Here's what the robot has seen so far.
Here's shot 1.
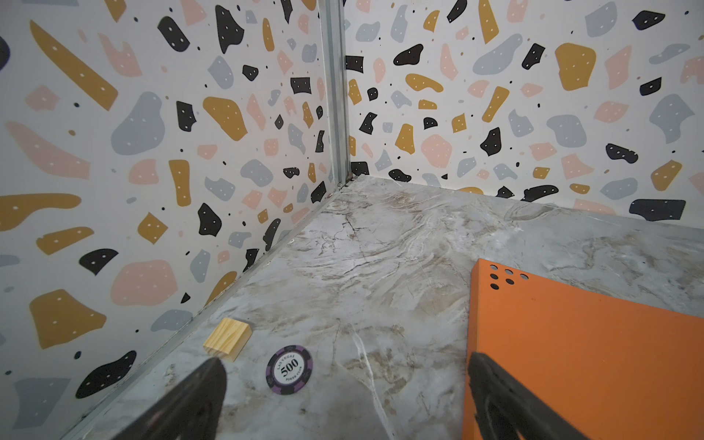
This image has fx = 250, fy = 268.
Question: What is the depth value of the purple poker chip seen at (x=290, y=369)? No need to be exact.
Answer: 21 centimeters

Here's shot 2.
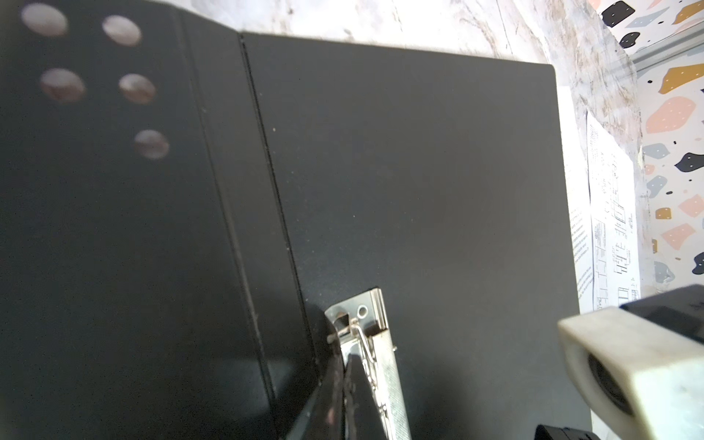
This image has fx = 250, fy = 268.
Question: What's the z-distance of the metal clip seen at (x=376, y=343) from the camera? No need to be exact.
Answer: 11 centimeters

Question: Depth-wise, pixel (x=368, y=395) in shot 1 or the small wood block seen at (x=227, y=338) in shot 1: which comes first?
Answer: Pixel (x=368, y=395) in shot 1

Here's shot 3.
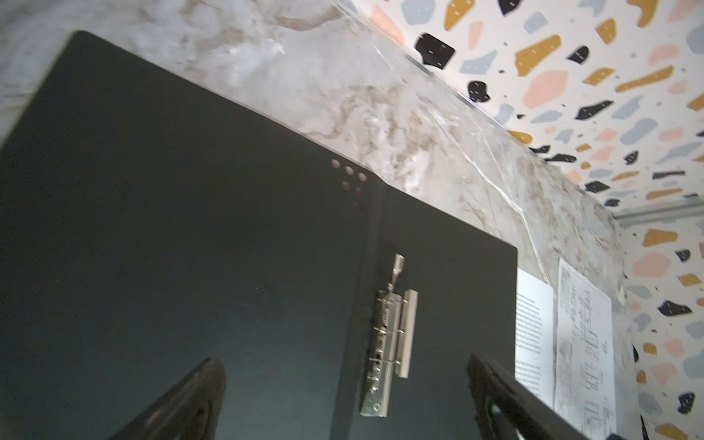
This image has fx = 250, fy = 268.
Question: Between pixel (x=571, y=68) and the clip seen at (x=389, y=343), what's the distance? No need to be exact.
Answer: 41 centimeters

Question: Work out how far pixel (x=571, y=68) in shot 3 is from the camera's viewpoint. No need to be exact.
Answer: 33 centimeters

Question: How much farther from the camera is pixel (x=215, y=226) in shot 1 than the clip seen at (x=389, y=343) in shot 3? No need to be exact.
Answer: 11 centimeters

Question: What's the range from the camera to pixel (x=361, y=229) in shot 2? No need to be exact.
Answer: 11 centimeters

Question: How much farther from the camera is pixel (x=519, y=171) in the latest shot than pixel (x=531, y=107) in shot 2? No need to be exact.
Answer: 19 centimeters

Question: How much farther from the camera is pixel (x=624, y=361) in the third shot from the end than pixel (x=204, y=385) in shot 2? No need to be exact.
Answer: 10 centimeters

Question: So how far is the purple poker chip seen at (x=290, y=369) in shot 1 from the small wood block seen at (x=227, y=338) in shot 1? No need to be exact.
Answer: 7 centimeters

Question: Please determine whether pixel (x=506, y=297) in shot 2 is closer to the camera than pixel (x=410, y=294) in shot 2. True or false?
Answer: False

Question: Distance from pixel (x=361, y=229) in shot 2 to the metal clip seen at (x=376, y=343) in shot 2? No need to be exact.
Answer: 5 centimeters

